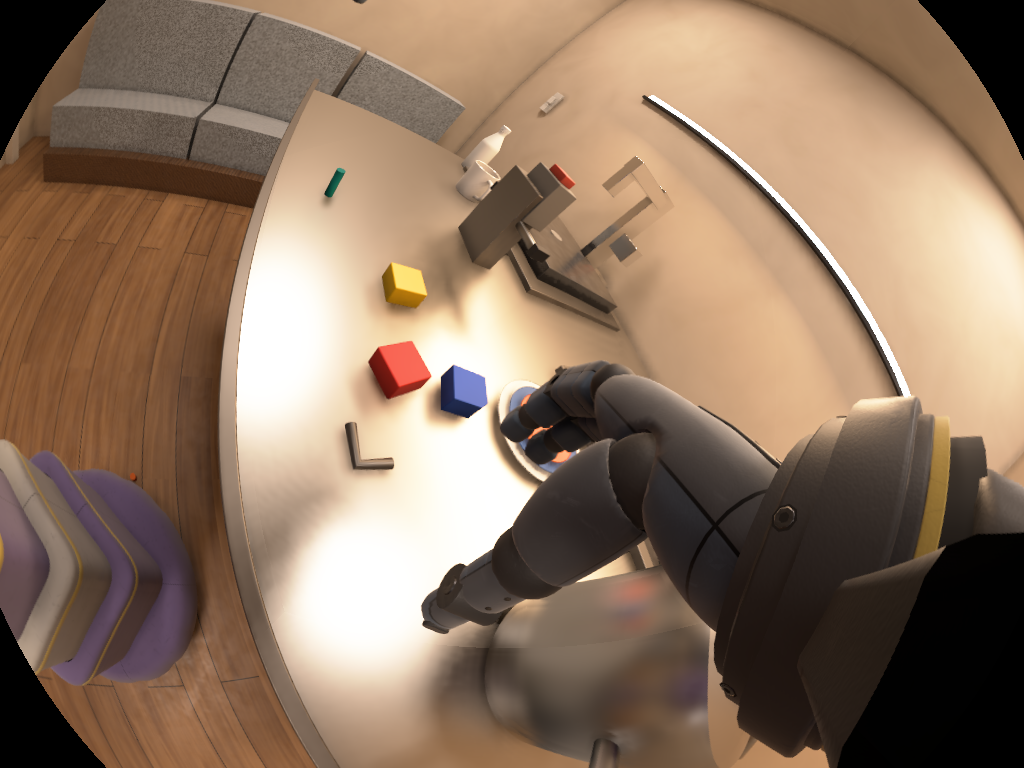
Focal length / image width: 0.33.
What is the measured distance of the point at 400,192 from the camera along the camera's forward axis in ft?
1.93

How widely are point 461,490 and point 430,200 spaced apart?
62.2cm

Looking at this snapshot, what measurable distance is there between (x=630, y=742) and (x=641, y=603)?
107 mm

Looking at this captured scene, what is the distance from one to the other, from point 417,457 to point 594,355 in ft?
1.97

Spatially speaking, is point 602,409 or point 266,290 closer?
point 602,409

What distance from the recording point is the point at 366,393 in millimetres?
327

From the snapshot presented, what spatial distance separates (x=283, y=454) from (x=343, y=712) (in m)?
0.22

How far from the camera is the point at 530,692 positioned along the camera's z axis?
0.19 m

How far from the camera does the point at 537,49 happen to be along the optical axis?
4.584ft

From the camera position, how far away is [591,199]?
4.225 feet

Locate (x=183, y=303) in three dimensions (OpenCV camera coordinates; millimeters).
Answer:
(-1302, -319, 852)

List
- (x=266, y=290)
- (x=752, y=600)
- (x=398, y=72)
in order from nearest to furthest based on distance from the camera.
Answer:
1. (x=752, y=600)
2. (x=266, y=290)
3. (x=398, y=72)

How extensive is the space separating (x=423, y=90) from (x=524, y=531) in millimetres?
2181

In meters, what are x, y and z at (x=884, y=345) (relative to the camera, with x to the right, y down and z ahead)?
(1.107, -0.114, 0.549)

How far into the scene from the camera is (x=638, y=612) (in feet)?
0.61

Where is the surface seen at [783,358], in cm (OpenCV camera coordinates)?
(83.5, -7.8, 79.9)

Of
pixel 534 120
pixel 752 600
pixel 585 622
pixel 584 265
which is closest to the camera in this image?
pixel 752 600

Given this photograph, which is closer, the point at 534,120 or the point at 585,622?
the point at 585,622

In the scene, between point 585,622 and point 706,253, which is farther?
point 706,253

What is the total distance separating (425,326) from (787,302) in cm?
105.5

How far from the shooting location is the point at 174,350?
775mm

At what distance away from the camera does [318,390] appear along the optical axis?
288 mm

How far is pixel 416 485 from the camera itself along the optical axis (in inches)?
12.37
